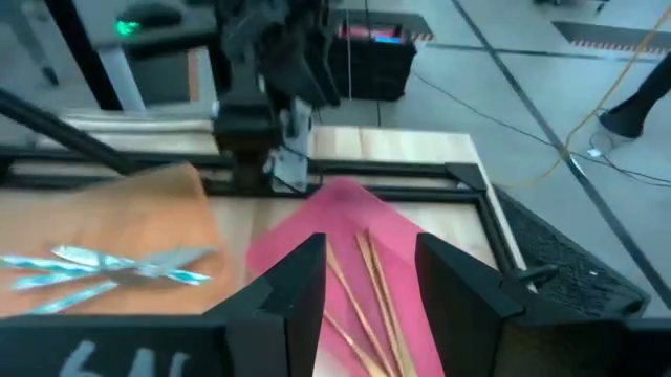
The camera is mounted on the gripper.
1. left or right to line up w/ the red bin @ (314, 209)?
left
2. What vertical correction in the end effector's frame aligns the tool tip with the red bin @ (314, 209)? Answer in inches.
down 5.6 inches
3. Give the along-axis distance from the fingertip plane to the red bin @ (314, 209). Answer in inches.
13.9 inches
